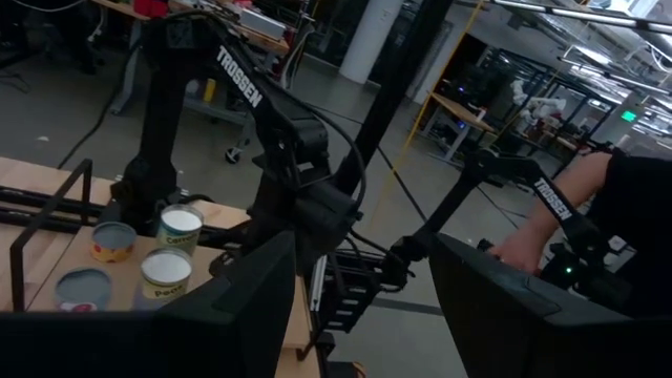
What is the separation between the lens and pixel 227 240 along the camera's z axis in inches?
27.74

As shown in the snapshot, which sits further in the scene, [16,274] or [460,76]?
[460,76]

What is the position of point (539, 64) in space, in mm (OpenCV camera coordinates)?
(2838, -1802, 4755)

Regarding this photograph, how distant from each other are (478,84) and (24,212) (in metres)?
5.271

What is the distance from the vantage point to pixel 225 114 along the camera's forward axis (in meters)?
2.929

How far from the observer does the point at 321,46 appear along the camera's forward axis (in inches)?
214.17

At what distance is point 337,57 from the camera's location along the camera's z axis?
5.509m

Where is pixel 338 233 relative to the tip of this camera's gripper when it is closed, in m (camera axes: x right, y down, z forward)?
(-0.010, 0.029, 0.289)

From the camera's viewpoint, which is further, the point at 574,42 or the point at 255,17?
the point at 574,42

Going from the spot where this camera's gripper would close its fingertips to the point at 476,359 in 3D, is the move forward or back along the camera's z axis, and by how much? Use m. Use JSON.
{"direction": "back", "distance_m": 0.030}

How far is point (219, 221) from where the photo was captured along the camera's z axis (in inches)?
31.99

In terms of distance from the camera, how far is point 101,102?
2671 millimetres

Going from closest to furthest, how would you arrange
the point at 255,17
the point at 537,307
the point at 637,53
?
the point at 537,307
the point at 255,17
the point at 637,53

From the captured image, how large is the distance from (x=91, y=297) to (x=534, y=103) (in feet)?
16.991

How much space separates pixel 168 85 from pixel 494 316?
54.5 cm

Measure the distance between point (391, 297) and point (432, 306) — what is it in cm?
32.9

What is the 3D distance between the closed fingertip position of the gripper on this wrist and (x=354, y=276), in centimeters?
75.9

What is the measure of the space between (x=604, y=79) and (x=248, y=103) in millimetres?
5695

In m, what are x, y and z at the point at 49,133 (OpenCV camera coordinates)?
(-1.824, -0.369, 2.127)

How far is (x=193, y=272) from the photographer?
1.982ft

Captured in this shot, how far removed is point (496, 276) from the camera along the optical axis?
74mm

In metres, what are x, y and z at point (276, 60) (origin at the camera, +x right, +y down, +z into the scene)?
(-0.495, -1.061, 2.729)

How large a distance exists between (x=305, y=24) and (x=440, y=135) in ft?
9.292

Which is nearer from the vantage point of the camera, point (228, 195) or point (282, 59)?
point (228, 195)

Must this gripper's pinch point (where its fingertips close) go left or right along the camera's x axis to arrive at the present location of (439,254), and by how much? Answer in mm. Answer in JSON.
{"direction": "right", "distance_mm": 19}

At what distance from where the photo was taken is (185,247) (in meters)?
0.561

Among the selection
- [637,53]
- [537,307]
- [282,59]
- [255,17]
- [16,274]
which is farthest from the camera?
[637,53]
